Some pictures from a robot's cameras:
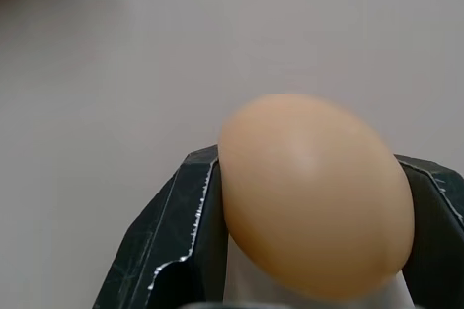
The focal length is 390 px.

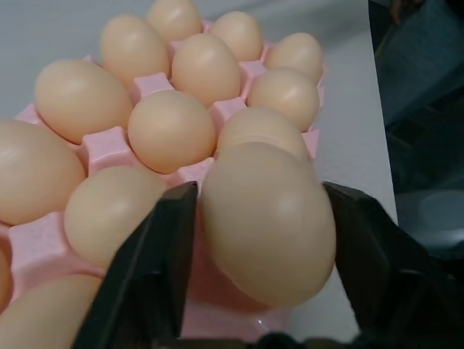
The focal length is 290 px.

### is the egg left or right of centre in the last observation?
Left.

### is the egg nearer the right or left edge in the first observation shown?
Right.

